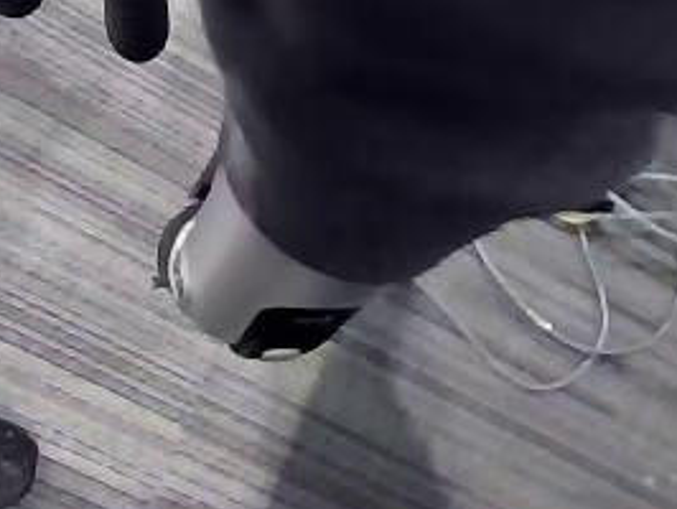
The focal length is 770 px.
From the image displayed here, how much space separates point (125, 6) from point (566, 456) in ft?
2.29

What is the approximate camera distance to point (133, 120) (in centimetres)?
63.5

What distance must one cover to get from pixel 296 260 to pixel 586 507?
2.437 ft

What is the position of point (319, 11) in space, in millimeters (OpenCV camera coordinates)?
(-2, -28, 86)

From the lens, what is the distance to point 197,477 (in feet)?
2.14

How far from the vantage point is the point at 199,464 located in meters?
0.65

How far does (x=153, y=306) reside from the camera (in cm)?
63.8

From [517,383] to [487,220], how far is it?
2.261ft

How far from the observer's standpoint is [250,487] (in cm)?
67.1

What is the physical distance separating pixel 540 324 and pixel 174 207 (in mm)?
379

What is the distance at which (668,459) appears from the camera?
2.808ft

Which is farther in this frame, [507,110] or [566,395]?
[566,395]

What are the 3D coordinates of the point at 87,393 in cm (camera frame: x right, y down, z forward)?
(-20.1, 11.1, 61.7)

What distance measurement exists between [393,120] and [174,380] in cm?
57.7

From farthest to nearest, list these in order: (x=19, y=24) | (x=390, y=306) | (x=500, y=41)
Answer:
(x=390, y=306) → (x=19, y=24) → (x=500, y=41)

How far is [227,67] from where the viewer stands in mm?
103

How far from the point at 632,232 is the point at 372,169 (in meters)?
0.80

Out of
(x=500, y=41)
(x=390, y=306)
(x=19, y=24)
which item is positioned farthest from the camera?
(x=390, y=306)

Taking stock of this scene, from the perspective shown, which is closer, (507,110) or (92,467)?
(507,110)

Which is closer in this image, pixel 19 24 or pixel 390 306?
pixel 19 24

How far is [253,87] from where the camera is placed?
102mm

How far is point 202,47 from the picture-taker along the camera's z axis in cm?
66.2

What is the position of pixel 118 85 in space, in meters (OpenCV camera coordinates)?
(-0.188, -0.144, 0.630)
